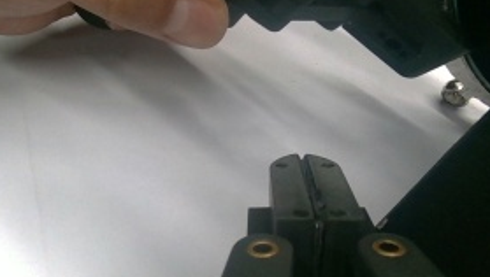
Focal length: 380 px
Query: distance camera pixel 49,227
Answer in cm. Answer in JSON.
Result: {"estimate_cm": 12.4}
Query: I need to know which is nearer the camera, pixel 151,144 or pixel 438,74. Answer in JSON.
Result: {"estimate": "pixel 151,144"}
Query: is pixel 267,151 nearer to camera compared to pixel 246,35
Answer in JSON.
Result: {"estimate": true}
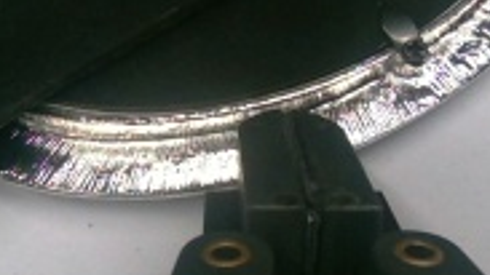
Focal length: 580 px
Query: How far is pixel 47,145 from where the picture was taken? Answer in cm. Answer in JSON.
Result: {"estimate_cm": 9.6}
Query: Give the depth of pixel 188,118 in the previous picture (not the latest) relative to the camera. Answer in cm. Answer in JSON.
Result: {"estimate_cm": 15.4}
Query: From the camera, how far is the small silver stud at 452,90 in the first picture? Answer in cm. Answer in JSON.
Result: {"estimate_cm": 15.8}
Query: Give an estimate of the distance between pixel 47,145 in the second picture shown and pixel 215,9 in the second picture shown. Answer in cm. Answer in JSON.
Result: {"estimate_cm": 4.1}
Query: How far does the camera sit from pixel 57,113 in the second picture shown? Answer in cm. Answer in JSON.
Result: {"estimate_cm": 9.7}
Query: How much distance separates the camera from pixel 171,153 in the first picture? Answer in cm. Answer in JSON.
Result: {"estimate_cm": 14.3}
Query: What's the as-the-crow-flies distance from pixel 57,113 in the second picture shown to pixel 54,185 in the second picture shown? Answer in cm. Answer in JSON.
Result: {"estimate_cm": 1.4}
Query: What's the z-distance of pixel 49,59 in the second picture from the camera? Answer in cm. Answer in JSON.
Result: {"estimate_cm": 9.6}
